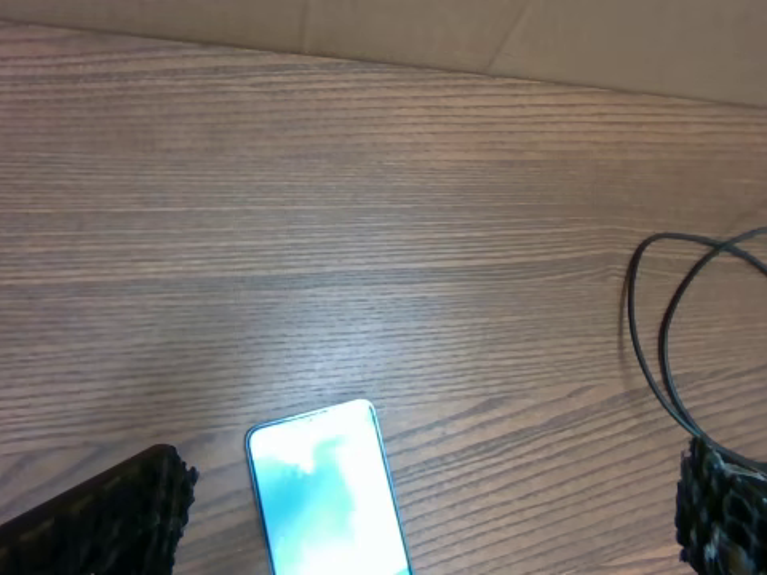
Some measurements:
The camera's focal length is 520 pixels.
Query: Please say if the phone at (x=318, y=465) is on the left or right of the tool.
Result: left
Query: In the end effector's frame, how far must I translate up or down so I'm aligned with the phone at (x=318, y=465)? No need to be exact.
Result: down: 15 cm
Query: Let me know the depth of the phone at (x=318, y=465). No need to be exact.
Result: 30 cm
